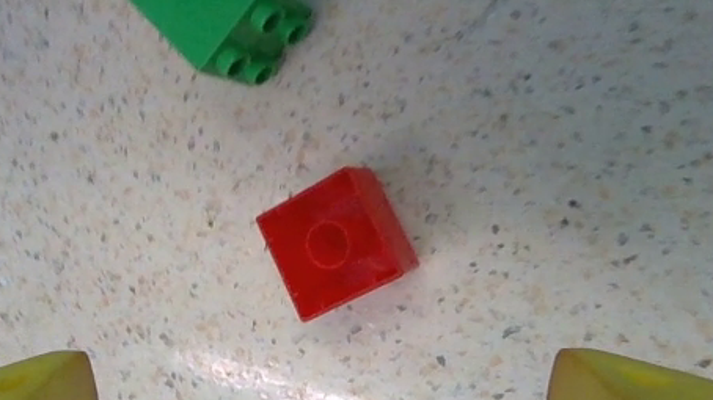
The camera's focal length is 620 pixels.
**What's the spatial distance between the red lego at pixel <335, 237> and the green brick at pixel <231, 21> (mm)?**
Around 65 millimetres

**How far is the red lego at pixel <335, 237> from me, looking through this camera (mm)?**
Around 163 millimetres

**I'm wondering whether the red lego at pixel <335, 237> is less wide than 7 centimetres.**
Yes

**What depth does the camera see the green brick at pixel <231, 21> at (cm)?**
Around 16.7 centimetres

